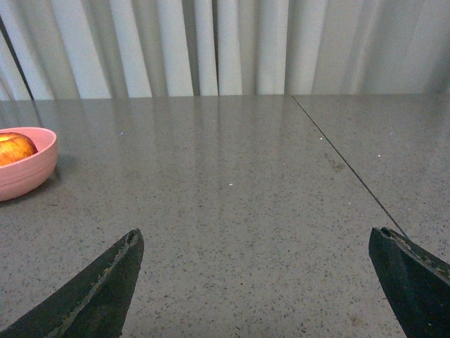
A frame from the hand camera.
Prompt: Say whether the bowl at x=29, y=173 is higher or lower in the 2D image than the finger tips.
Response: The bowl at x=29, y=173 is higher in the 2D image.

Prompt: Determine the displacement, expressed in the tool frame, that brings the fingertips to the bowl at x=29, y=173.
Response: In gripper coordinates, the offset from the fingertips to the bowl at x=29, y=173 is 22.7 centimeters left, 8.6 centimeters down and 19.1 centimeters forward.

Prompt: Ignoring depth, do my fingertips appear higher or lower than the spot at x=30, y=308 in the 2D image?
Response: In the 2D image, the fingertips appear higher than the spot at x=30, y=308.

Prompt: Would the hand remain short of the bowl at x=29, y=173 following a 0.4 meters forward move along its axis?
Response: No.

